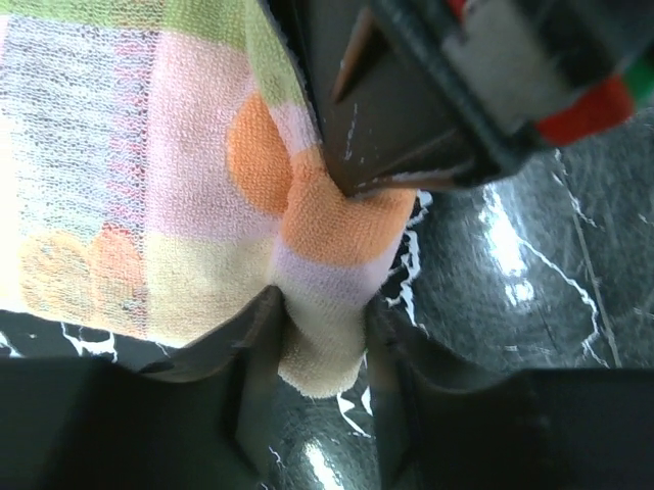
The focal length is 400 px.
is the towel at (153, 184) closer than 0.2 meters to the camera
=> yes
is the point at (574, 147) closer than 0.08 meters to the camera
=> no
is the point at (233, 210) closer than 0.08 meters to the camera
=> no
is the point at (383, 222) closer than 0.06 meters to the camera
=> no
